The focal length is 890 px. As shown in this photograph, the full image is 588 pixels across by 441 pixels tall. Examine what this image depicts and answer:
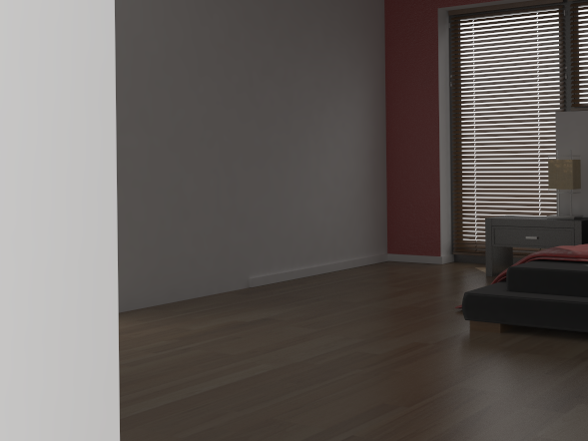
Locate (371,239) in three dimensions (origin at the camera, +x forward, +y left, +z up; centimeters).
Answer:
(737, -65, -16)

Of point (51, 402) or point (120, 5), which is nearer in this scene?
point (51, 402)

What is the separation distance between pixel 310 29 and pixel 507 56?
1659 millimetres

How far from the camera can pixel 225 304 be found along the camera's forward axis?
532cm

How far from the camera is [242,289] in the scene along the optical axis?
5.95 m

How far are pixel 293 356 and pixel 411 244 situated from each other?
3728 mm

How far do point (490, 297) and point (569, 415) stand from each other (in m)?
1.43

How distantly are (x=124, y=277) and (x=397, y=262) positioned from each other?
2.97m

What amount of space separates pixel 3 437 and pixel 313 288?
214 inches

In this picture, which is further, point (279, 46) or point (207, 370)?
point (279, 46)

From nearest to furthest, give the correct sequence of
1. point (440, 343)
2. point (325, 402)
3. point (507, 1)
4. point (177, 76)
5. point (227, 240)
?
point (325, 402) → point (440, 343) → point (177, 76) → point (227, 240) → point (507, 1)

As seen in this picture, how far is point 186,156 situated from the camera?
550 cm

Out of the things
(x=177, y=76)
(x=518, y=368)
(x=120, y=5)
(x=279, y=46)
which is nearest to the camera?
(x=518, y=368)

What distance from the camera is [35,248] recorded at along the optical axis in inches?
21.3

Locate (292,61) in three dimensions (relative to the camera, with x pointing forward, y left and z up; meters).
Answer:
(6.38, 0.01, 1.16)

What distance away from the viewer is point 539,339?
418 centimetres

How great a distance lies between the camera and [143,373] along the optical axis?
142 inches

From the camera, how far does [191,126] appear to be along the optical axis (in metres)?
5.52

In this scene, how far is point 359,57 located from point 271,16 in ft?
3.99

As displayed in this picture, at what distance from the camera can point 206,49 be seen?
5.61 metres

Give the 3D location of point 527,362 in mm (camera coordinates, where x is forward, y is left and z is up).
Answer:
(3715, -967, -586)

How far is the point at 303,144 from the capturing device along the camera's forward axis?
653 cm

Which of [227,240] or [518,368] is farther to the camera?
[227,240]
